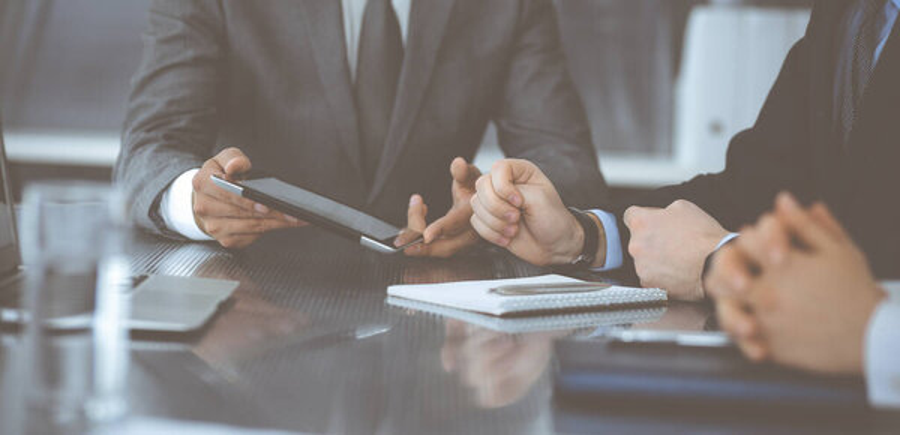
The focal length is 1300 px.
How far off is the spiral notebook at column 528, row 302 from the black leather folder at column 693, row 380? Report lengths in m.
Answer:
I get 0.29m.
What depth does the camera see the spiral notebook at column 528, row 302 at? Report lengths in m.
Answer:
Roughly 1.24m from the viewpoint.
The point at column 141, row 200 and the black leather folder: which of them is farther from the lens?
Answer:
I'd go with the point at column 141, row 200.
Give me the range from the camera to the point at column 876, row 156. Report lengths in m.
Answer:
The camera is 1.50m from the point at column 876, row 156.
Distance from camera: which is greater, the point at column 855, row 339 or the point at column 864, row 38?
Answer:
I think the point at column 864, row 38.
Based on this photo, what's the distance between the point at column 864, row 38 and the point at column 876, row 156? Report lengths in m.
Answer:
About 0.21m apart.
